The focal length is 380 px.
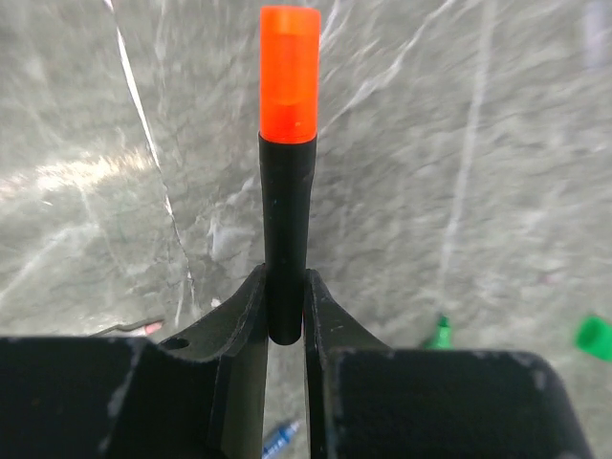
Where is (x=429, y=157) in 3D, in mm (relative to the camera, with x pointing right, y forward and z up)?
(75, 225, 45)

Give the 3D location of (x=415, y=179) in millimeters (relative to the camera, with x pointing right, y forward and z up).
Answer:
(66, 224, 32)

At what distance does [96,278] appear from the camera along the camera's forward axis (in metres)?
0.182

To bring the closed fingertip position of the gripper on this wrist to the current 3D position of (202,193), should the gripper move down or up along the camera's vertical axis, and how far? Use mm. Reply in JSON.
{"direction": "up", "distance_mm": 37}

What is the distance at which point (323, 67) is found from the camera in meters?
0.200

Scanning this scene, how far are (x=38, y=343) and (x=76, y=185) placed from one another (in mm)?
166

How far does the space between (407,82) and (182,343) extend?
0.197 m

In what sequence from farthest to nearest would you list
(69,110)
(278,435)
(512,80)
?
(512,80)
(278,435)
(69,110)

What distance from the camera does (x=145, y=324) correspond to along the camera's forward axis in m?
0.189

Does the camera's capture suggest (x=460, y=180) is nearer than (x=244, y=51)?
No

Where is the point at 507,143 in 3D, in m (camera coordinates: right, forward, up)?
(0.131, 0.240, 0.057)

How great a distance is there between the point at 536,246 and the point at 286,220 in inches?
8.88

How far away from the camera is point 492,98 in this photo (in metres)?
0.233

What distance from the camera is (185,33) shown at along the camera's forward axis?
17.9 cm

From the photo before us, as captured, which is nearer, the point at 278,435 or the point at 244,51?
the point at 244,51

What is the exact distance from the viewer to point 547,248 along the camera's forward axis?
10.27 inches

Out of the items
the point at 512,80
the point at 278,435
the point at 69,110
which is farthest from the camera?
the point at 512,80

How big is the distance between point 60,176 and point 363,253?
6.32 inches

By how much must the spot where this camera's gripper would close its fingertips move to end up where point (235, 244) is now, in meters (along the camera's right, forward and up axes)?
(-0.031, 0.049, 0.011)

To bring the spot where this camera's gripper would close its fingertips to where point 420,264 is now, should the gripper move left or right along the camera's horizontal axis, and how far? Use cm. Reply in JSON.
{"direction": "right", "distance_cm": 7.8}

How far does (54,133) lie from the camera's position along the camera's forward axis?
169 mm

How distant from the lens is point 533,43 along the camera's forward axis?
236mm

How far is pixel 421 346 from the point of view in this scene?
0.241m

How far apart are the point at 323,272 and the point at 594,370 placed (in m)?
0.245

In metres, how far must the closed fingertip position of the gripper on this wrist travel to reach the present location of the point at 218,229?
0.063

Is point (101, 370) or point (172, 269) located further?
point (172, 269)
